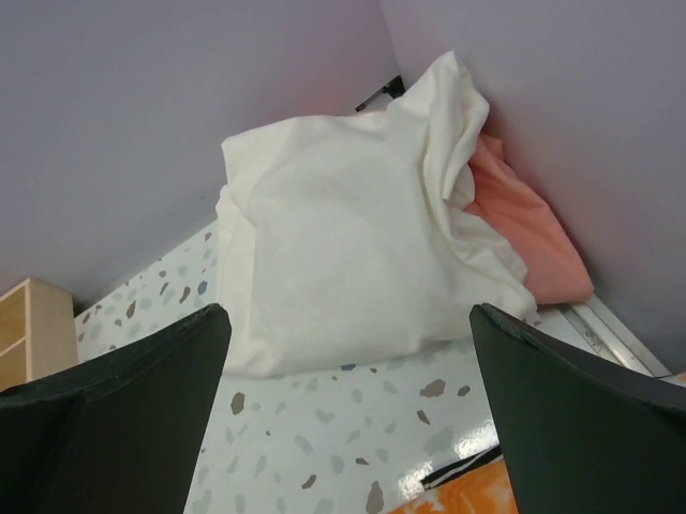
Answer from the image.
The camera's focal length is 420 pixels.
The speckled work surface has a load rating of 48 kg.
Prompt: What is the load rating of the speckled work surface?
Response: The speckled work surface is rated for 48 kg.

Prompt: Compute the norm of the vector from the spot at pixel <527, 241> to the surface at <426, 36>. Use a full sentence.
Response: The 3D distance between the spot at pixel <527, 241> and the surface at <426, 36> comes to 198 mm.

Prompt: Where along the depth axis is the surface at <317, 257>, counting from the camera? Use a full sentence.
Response: The distance between the lens and the surface at <317, 257> is 339 mm.

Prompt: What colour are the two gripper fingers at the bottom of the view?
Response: The gripper fingers are black.

Prompt: Who's farther from the camera here, the spot at pixel <527, 241> or the surface at <612, 425>? Use a full sentence.
Response: Between the spot at pixel <527, 241> and the surface at <612, 425>, the greater distance from the camera belongs to the spot at pixel <527, 241>.

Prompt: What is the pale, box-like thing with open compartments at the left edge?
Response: A wooden organizer

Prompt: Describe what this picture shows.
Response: A robot gripper is poised over a speckled surface where a white cloth lies partly over a pinkish one, with grey panels behind them.

Prompt: What is the depth value of the surface at <426, 36>? Use a full sentence.
Response: The distance between the lens and the surface at <426, 36> is 365 mm.

